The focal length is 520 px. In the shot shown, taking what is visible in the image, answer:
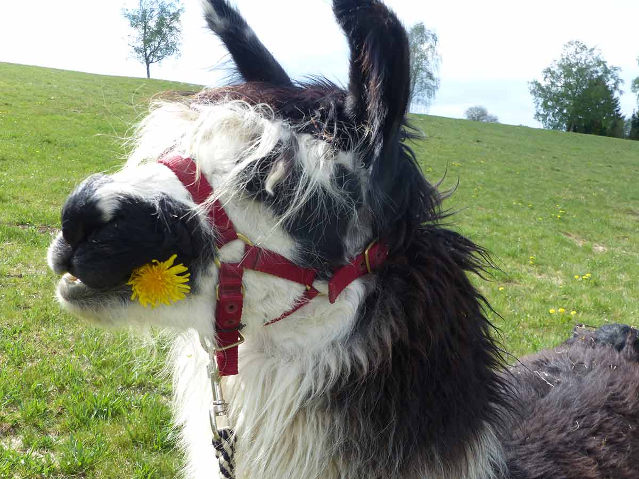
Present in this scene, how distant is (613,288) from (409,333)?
6935mm

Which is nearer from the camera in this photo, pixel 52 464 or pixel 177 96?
pixel 177 96

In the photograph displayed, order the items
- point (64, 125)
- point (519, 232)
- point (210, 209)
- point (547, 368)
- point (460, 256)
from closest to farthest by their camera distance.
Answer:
point (210, 209)
point (460, 256)
point (547, 368)
point (519, 232)
point (64, 125)

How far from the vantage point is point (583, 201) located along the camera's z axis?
1474cm

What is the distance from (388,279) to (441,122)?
105 feet

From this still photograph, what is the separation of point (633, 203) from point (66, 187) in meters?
15.0

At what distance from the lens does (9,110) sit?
16406mm

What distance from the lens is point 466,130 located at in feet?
98.6

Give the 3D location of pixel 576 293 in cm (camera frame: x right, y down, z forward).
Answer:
(337, 71, 685)

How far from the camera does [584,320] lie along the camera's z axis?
5875 mm

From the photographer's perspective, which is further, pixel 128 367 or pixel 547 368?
pixel 128 367

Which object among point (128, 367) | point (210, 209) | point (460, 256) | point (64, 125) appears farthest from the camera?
point (64, 125)

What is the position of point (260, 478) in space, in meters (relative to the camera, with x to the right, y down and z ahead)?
(-0.19, 0.77, 1.70)

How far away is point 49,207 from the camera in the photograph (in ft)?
25.6

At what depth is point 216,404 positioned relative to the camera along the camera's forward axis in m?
1.56

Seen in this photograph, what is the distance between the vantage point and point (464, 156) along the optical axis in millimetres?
21047

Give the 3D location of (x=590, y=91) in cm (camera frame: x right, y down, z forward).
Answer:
(2999, -1643, 5794)

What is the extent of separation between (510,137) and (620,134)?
95.0 ft

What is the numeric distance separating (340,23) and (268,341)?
3.16ft

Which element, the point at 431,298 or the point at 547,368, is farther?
the point at 547,368

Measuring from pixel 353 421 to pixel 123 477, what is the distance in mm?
1780

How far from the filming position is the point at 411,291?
64.5 inches

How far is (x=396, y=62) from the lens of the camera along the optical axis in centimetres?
130
